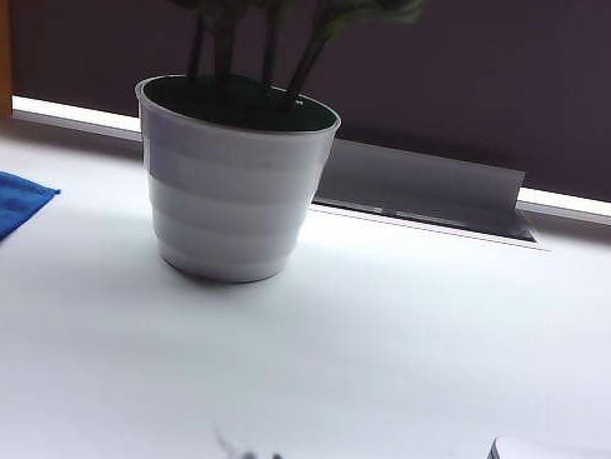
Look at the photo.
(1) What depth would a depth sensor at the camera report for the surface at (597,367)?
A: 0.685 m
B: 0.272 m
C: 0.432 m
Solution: C: 0.432 m
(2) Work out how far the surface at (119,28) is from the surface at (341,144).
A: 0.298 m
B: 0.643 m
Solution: A: 0.298 m
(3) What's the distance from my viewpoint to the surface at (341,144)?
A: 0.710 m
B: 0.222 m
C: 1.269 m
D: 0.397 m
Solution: A: 0.710 m
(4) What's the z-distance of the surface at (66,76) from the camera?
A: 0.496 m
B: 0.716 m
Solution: B: 0.716 m
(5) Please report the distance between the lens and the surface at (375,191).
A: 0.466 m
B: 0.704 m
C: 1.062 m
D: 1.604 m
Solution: B: 0.704 m
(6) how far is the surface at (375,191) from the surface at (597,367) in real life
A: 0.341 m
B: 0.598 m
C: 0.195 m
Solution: A: 0.341 m
